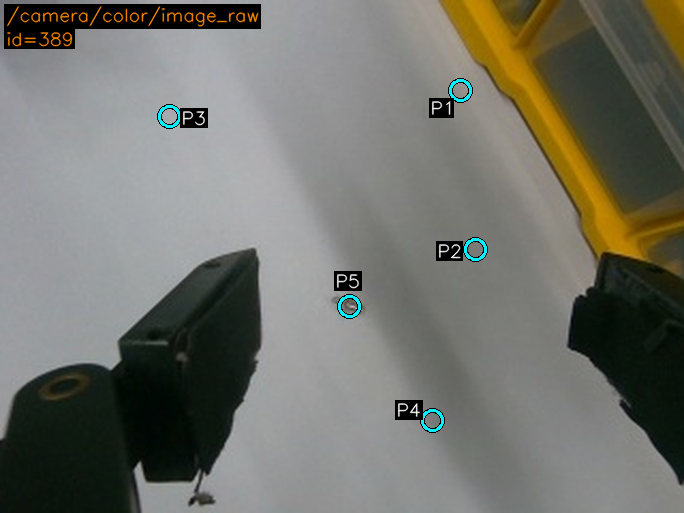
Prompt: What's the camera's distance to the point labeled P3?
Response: 265 mm.

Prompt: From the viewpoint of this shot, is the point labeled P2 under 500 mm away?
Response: Yes.

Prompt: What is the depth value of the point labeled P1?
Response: 272 mm.

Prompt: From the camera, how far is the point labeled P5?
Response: 253 mm.

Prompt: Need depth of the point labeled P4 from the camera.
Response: 247 mm.

